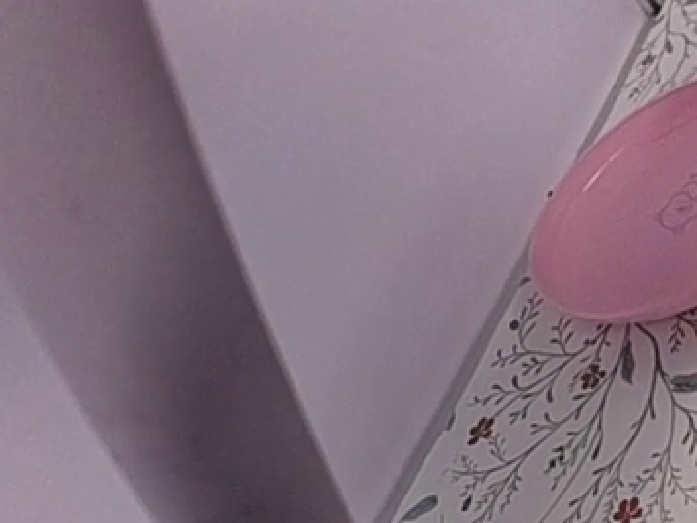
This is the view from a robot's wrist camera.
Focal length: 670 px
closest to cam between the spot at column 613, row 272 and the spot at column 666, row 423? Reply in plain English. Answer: The spot at column 666, row 423, by the look of it.
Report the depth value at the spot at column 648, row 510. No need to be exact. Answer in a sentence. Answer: The spot at column 648, row 510 sits about 0.24 metres away.
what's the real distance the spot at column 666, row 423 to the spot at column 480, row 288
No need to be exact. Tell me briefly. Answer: Around 0.22 metres.
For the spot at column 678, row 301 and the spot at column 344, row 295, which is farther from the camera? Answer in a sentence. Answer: The spot at column 344, row 295 lies farther out.
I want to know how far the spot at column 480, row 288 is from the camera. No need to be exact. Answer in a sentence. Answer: The spot at column 480, row 288 sits about 0.47 metres away.
